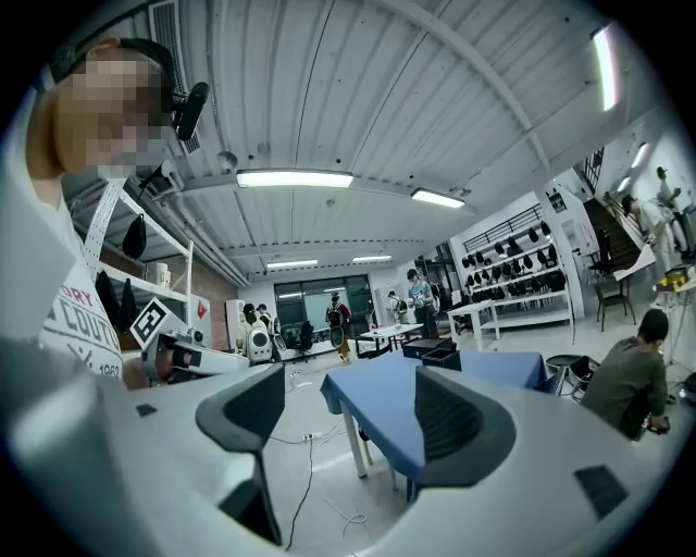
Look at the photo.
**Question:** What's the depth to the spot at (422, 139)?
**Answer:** Approximately 1.48 meters.

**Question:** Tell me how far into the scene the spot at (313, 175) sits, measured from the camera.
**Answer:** Approximately 1.42 meters.

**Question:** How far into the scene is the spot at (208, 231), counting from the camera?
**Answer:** Approximately 2.21 meters.

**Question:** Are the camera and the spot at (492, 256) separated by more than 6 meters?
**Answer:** No.

